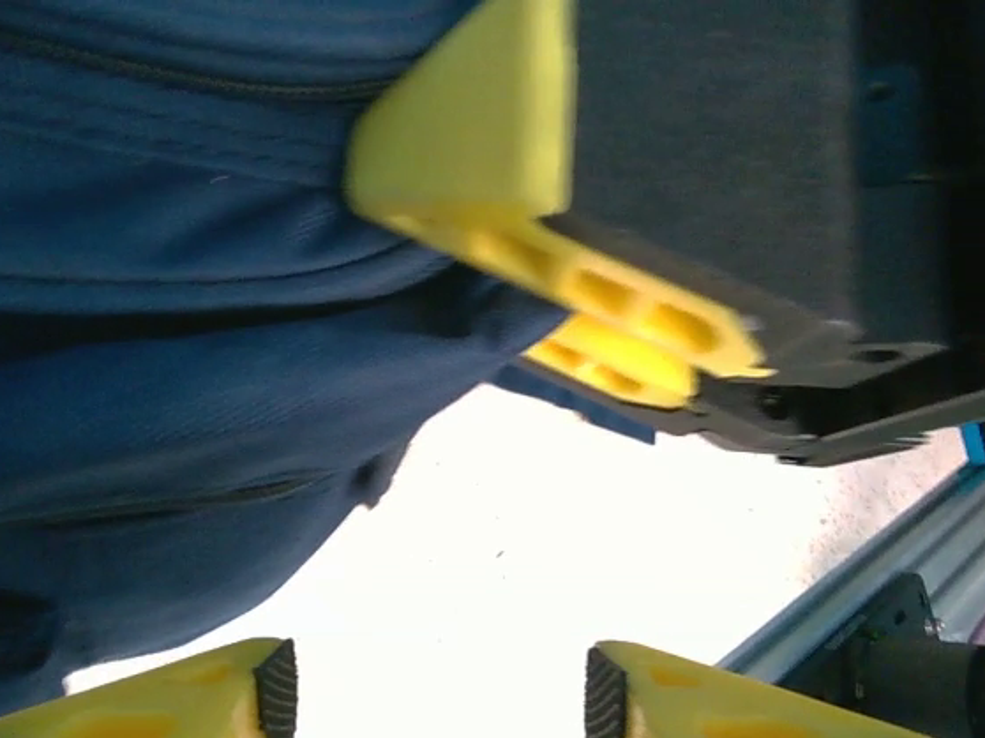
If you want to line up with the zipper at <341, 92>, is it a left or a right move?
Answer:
Left.
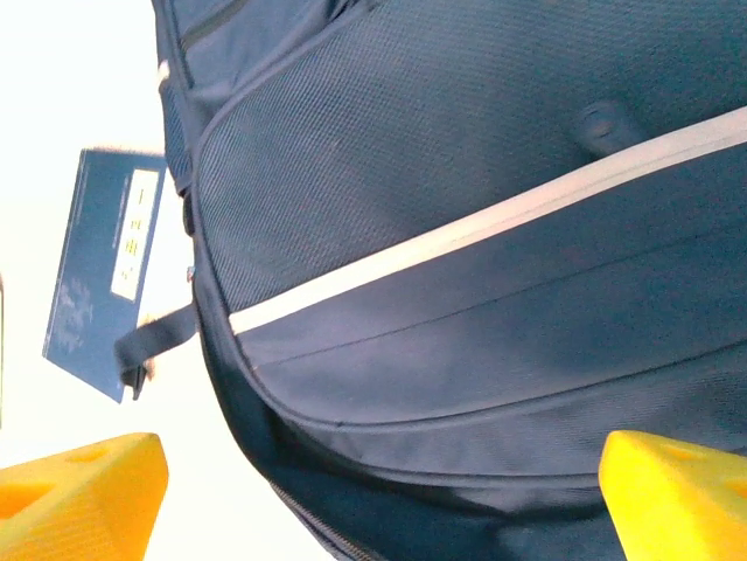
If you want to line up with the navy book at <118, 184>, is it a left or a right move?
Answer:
Left.
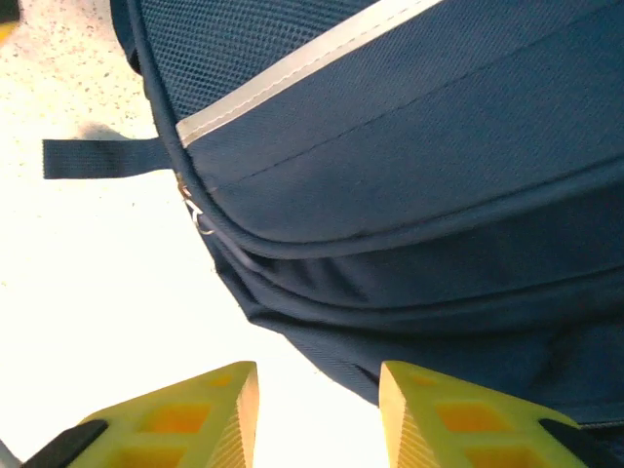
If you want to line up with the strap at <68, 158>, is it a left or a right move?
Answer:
Left.
